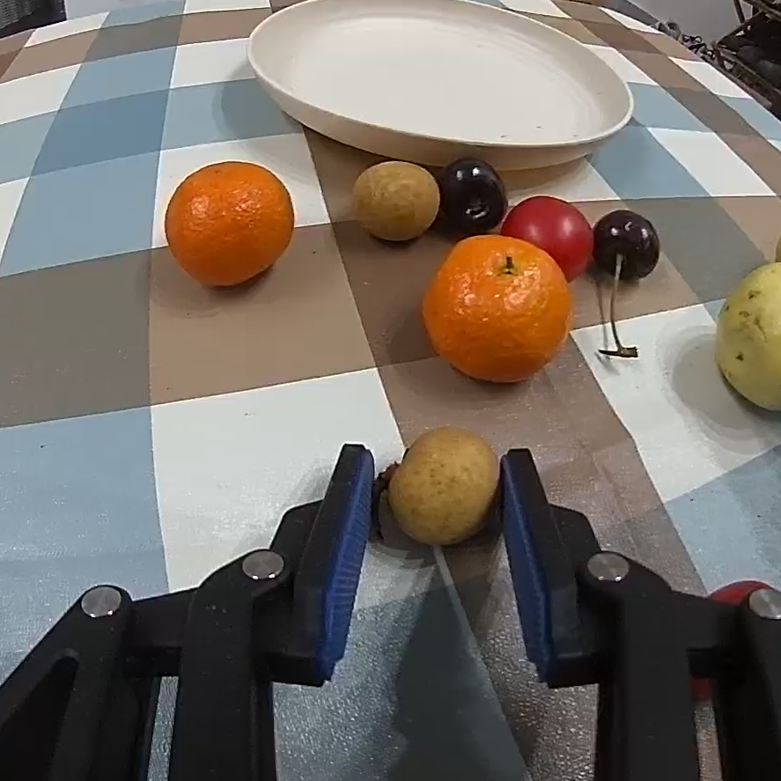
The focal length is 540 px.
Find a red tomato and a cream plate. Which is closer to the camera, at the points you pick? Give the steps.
Red tomato: pixel (545, 221), depth ≈ 19.6 cm
Cream plate: pixel (423, 77), depth ≈ 31.7 cm
Comparison: 19.6 < 31.7
Answer: red tomato
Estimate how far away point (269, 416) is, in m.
0.160
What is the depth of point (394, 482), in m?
0.119
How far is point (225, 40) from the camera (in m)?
0.332
